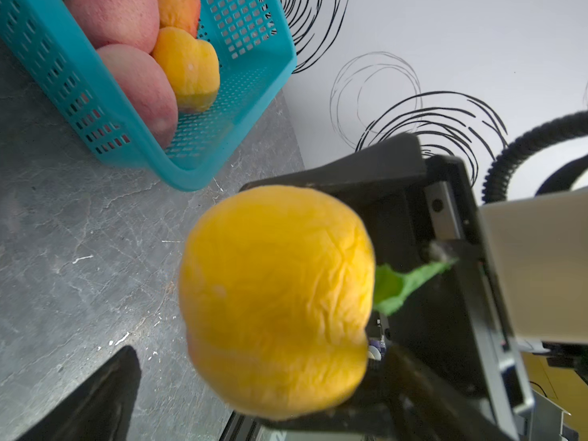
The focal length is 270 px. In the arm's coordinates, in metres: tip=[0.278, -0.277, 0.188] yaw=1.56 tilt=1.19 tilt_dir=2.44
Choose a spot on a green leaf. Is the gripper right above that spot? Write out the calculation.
Green leaf: at (396, 285)
Going straight down, the gripper lands at: (259, 355)
Gap right in the image: about 0.007 m
Gap up in the image: about 0.021 m
Image right, in the arm's axes = (cos(yaw), sin(yaw)) = (cos(1.56), sin(1.56)) = (0.011, 1.000)
Image up, in the arm's axes = (-sin(yaw), cos(yaw)) = (-1.000, 0.011)
Move = gap right * image right + gap up * image up = 0.007 * (0.011, 1.000) + 0.021 * (-1.000, 0.011) = (-0.021, 0.007) m
Goal = tip + move = (0.278, -0.277) + (-0.021, 0.007) = (0.257, -0.270) m
Length of the move = sqrt((-0.021)^2 + 0.007^2) = 0.022 m
Lined up (within 0.02 m)? 0.022 >= 0.02, so no
